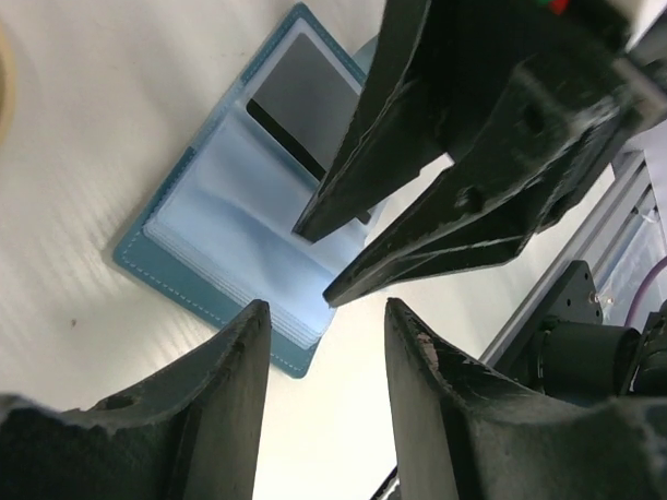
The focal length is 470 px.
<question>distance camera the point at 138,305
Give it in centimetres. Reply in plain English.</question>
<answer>The camera sees the point at 138,305 at a depth of 18.7 cm.</answer>
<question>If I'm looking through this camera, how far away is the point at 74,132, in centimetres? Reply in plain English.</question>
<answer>Seen from the camera, the point at 74,132 lies at a depth of 17.5 cm.</answer>
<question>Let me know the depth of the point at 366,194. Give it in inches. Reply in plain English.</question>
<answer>From the lens, the point at 366,194 is about 7.8 in away.</answer>
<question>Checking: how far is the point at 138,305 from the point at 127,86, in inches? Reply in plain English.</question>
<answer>Going straight from the point at 138,305 to the point at 127,86 covers 3.4 in.</answer>
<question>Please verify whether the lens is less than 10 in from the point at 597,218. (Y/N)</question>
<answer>N</answer>
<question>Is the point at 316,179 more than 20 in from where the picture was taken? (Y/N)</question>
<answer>N</answer>
